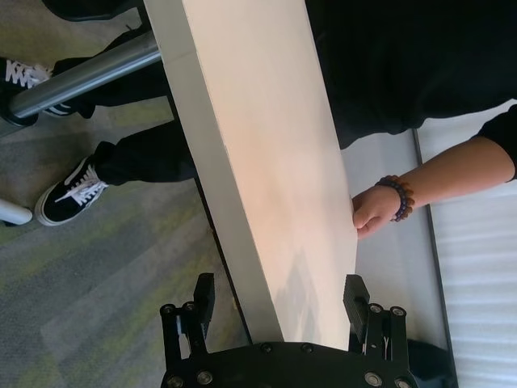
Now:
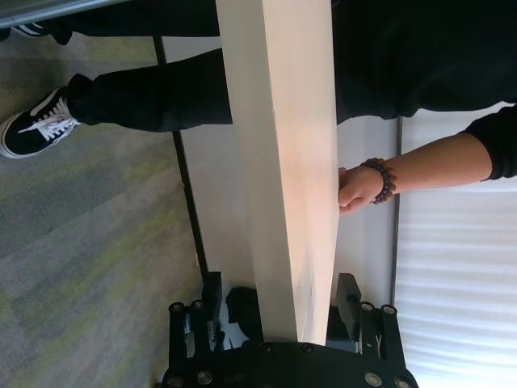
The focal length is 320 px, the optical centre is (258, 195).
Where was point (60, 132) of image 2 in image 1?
[91, 196]
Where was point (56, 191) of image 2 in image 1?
[92, 252]
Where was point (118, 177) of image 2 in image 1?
[148, 230]
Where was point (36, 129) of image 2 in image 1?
[70, 197]
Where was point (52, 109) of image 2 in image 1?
[83, 176]
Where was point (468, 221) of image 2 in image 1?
[512, 226]
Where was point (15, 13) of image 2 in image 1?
[40, 101]
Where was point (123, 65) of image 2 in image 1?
[143, 126]
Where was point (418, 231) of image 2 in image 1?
[458, 245]
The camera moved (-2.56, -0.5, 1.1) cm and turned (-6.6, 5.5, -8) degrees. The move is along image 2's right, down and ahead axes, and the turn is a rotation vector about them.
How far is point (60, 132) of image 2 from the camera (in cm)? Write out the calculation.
Same point in image 1: (91, 196)
Lens distortion: small
With the camera's turn undone = (91, 196) rotated by (6.6, -5.5, 8) degrees = (52, 131)
Parallax in x = 52 - 60 = -8 px, too small to triangulate
Depth ~ 83.5 cm
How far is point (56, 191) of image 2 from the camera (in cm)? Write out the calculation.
Same point in image 1: (92, 252)
Lens distortion: small
With the camera's turn undone = (92, 252) rotated by (6.6, -5.5, 8) degrees = (49, 190)
Parallax in x = 49 - 56 = -7 px, too small to triangulate
Depth ~ 91.3 cm
